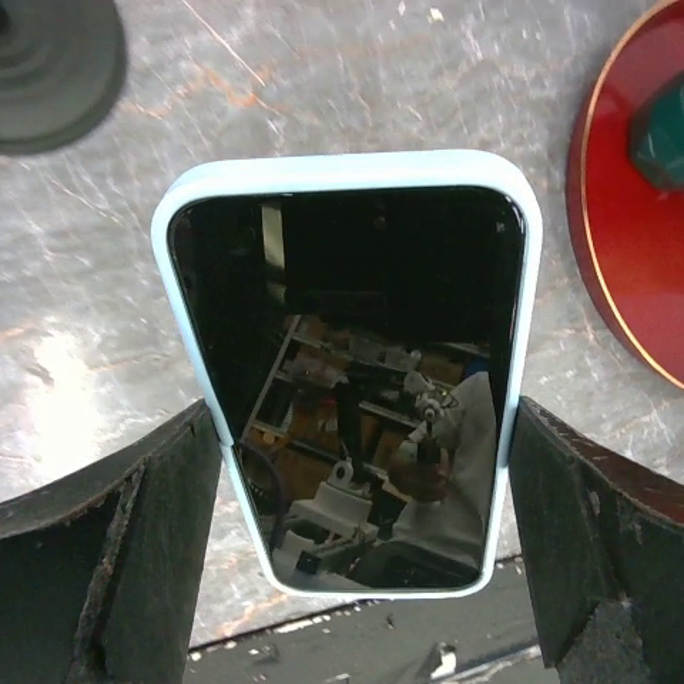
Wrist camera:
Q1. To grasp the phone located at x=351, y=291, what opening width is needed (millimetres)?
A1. 74 millimetres

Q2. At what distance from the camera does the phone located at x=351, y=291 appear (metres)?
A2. 0.118 metres

